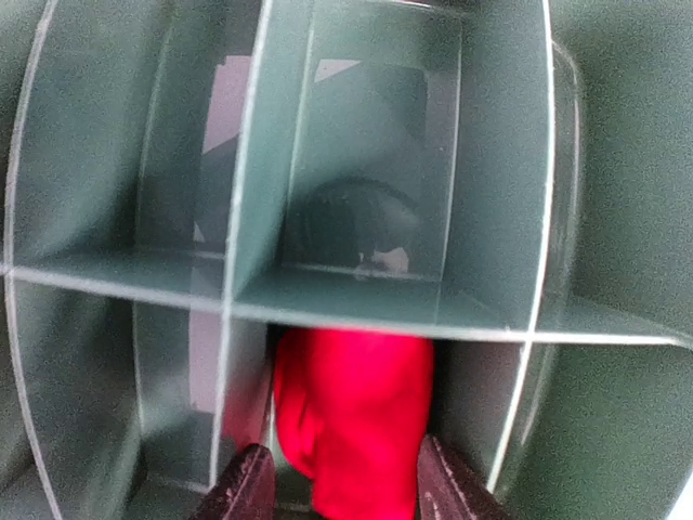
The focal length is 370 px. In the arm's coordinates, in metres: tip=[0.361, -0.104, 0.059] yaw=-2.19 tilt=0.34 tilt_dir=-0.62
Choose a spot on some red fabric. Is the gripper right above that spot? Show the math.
Red fabric: at (352, 390)
Where the gripper would land: (345, 441)
Offset right in the picture ≈ 0.002 m
Offset up in the picture ≈ 0.016 m
Picture right, in the arm's axes = (cos(yaw), sin(yaw)) = (cos(-2.19), sin(-2.19)) = (-0.580, -0.814)
Picture up, in the arm's axes = (-sin(yaw), cos(yaw)) = (0.814, -0.580)
Move = offset right × picture right + offset up × picture up = 0.002 × (-0.580, -0.814) + 0.016 × (0.814, -0.580) = (0.012, -0.011) m
Target = tip + move = (0.361, -0.104) + (0.012, -0.011) = (0.373, -0.115) m
Length of the move = √(0.012² + (-0.011)²) = 0.016 m
Lined up (within 0.02 m)? 0.016 < 0.02, so yes
